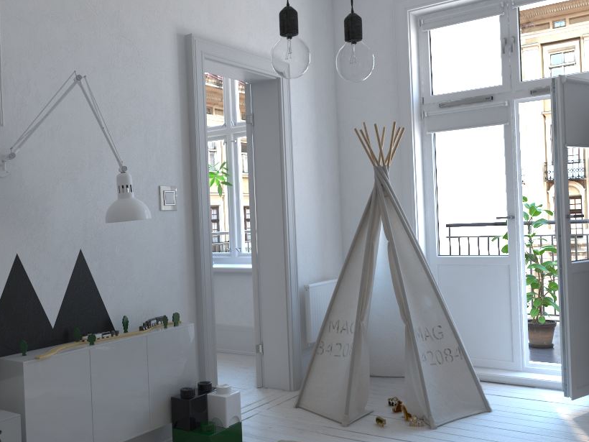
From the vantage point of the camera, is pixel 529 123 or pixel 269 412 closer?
pixel 269 412

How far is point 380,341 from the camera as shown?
14.4 ft

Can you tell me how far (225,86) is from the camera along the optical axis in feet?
19.3

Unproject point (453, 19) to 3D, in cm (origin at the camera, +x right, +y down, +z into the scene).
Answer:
(110, -140, 447)

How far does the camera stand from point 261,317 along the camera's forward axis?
431 centimetres

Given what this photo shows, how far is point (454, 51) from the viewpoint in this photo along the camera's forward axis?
450cm

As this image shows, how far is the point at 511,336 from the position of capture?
4.33 meters

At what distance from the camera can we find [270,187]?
13.9 feet

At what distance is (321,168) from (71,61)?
220 centimetres

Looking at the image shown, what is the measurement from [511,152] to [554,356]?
1635 millimetres

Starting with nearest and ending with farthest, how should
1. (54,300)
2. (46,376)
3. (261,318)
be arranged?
1. (46,376)
2. (54,300)
3. (261,318)

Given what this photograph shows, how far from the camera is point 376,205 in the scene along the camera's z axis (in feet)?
12.9

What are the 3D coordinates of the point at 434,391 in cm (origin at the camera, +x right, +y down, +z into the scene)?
(77, 94, 354)

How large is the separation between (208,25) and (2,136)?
4.98 ft

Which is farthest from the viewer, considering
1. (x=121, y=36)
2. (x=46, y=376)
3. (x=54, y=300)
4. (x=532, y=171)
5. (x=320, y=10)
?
(x=532, y=171)

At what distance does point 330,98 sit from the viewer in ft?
15.8

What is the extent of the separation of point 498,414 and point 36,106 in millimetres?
2880

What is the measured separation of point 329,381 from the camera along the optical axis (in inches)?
148

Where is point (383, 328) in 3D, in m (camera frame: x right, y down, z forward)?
(0.60, 0.72, 4.34)

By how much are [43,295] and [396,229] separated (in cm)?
210

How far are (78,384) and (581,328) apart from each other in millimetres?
2730

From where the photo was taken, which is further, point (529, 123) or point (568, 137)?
point (529, 123)

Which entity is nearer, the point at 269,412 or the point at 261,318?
the point at 269,412
